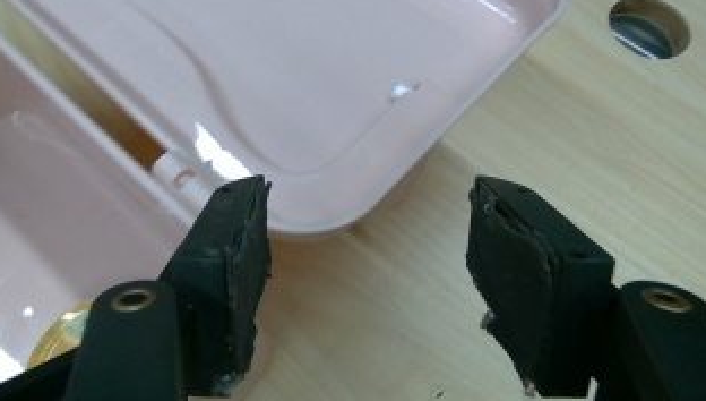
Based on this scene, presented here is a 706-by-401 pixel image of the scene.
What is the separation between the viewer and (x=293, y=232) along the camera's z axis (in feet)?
0.42

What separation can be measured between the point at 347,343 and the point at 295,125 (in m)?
0.11

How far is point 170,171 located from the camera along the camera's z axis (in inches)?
5.07

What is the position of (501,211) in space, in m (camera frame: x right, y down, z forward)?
(0.027, 0.002, 0.090)

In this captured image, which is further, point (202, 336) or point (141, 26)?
point (141, 26)

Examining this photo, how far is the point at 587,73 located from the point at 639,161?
0.06 metres

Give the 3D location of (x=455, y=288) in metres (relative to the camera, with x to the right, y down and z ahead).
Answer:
(0.050, 0.043, 0.245)

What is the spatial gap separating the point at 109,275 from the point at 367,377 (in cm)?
13.4

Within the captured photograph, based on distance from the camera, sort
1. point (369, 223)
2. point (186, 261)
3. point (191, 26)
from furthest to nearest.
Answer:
point (369, 223) → point (191, 26) → point (186, 261)

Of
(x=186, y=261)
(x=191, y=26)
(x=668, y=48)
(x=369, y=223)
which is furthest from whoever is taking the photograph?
(x=668, y=48)

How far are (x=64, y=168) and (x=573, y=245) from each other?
26.2 centimetres

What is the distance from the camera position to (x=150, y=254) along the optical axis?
24.0cm

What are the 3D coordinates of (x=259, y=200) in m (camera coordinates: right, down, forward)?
(-0.017, 0.000, 0.090)

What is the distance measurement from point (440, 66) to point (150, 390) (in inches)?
6.40

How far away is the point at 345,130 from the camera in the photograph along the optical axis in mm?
171

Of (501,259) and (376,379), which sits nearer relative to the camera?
(501,259)

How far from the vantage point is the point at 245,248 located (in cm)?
7.8

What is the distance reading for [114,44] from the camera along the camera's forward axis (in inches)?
6.42

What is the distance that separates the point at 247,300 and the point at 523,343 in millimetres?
45

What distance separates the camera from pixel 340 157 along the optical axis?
0.16m

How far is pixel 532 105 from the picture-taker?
0.29 meters

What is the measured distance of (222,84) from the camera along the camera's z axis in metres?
0.17

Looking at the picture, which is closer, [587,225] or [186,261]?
[186,261]
